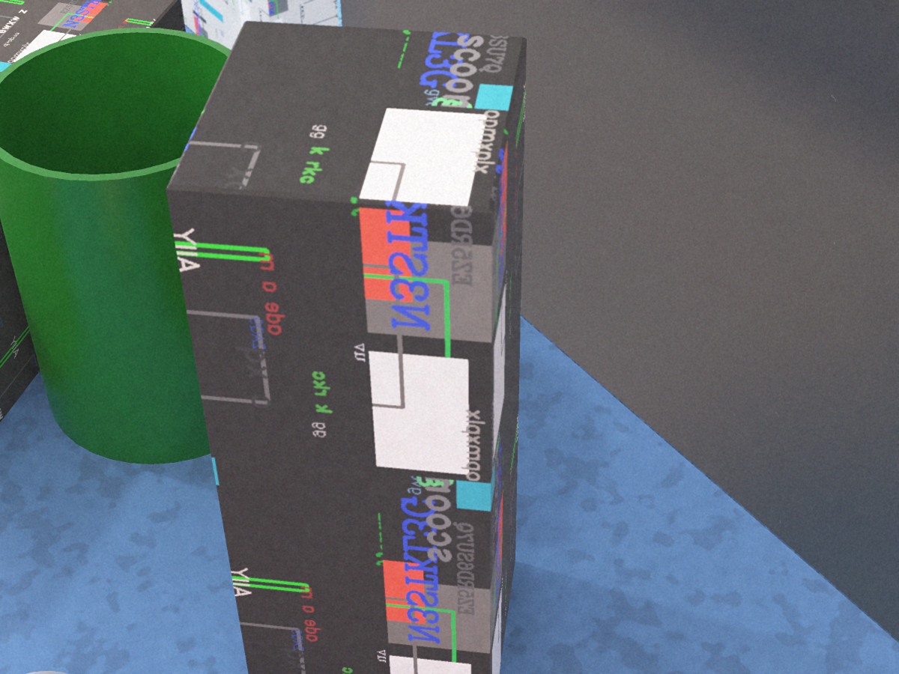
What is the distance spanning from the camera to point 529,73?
691 millimetres

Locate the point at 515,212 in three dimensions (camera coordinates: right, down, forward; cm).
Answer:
(1.6, -2.9, 36.1)

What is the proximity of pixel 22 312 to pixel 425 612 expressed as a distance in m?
0.206

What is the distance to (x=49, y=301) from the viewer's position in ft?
1.534

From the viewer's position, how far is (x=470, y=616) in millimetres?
387

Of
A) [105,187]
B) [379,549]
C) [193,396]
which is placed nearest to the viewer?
[379,549]

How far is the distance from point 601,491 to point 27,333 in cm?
20.2

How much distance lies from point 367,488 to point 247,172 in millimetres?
87

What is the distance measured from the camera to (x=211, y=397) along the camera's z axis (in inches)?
13.67

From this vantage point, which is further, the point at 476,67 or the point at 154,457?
the point at 154,457

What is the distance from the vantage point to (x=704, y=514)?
1.593ft

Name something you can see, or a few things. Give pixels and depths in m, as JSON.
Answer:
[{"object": "mug", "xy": [106, 232], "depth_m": 0.441}]

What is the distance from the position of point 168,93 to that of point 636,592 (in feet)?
0.721

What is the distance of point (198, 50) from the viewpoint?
486 millimetres

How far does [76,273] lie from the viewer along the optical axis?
45.3 cm

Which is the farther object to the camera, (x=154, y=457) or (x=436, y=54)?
(x=154, y=457)

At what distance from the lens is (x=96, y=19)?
1.878ft

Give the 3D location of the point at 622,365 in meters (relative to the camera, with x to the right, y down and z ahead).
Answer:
(0.082, 0.013, 0.726)
